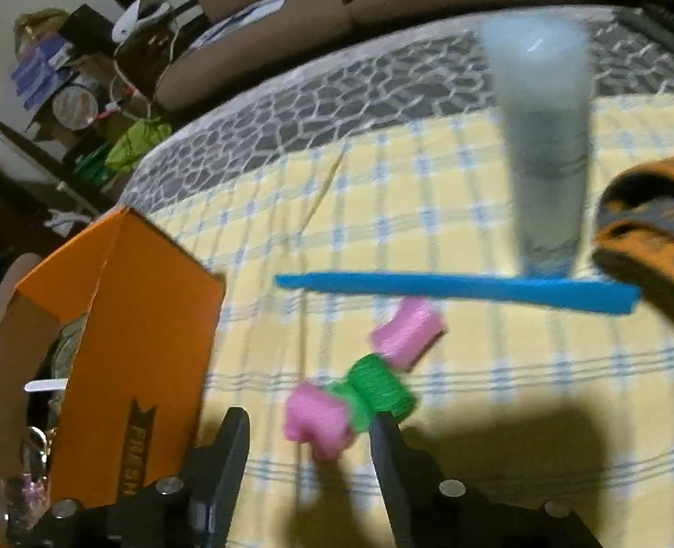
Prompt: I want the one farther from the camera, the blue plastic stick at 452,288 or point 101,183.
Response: point 101,183

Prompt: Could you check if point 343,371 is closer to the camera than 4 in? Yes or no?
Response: no

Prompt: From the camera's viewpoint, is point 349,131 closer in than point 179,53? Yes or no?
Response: yes

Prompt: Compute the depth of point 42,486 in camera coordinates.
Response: 6.1 in

